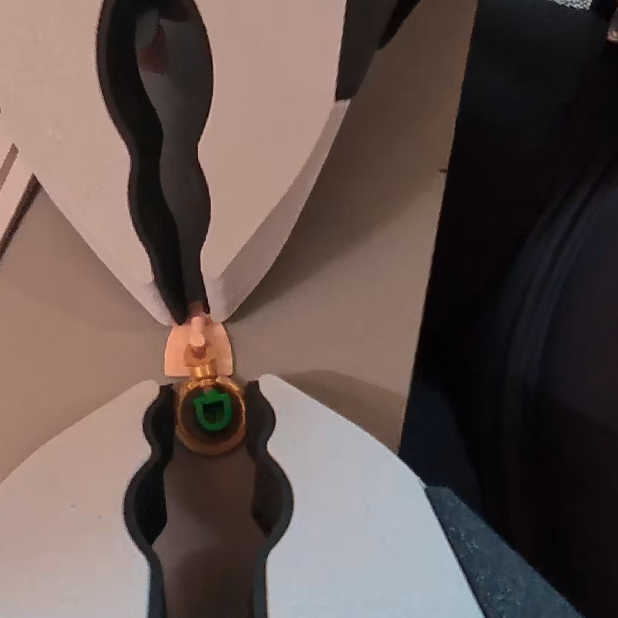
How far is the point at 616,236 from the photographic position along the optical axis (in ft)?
0.878

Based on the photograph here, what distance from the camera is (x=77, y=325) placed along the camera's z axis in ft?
0.477

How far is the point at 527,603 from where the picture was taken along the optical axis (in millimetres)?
75

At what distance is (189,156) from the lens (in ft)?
0.534

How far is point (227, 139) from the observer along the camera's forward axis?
0.117 m

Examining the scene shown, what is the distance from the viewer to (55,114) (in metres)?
0.114

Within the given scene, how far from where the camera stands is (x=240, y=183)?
121mm

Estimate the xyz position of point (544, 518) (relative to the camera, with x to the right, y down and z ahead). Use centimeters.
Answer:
(9.0, 8.4, 25.2)

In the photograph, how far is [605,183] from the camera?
29.5 centimetres

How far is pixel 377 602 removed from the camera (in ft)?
0.239
